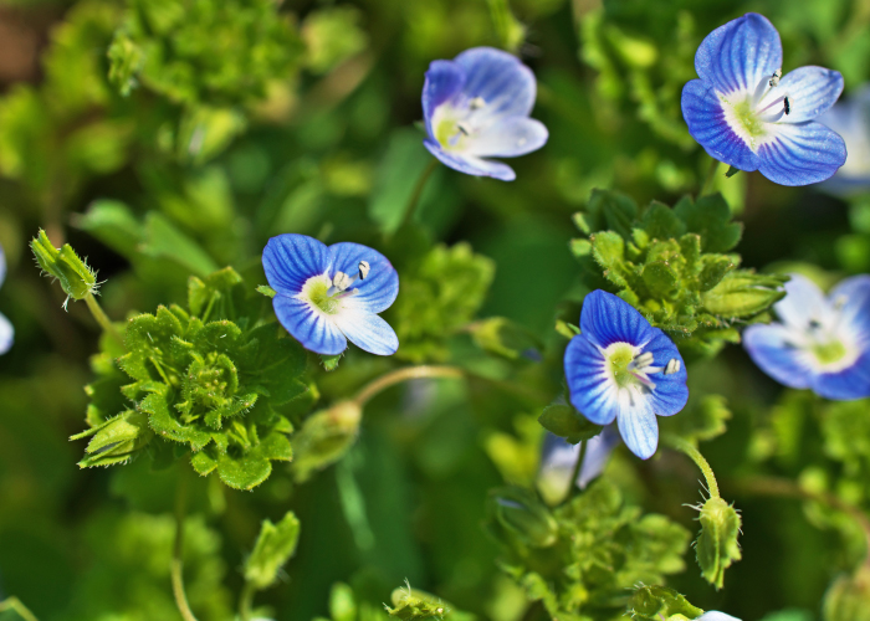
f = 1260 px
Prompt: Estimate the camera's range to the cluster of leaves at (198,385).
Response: Roughly 7.6 cm.

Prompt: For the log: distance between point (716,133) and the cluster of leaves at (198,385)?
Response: I get 3.5 cm.

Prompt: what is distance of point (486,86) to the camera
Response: 8.8 cm.

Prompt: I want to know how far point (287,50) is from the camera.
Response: I'd say 9.9 cm.

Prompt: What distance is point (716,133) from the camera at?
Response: Roughly 7.6 cm from the viewpoint.

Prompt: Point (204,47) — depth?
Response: Around 9.5 cm.

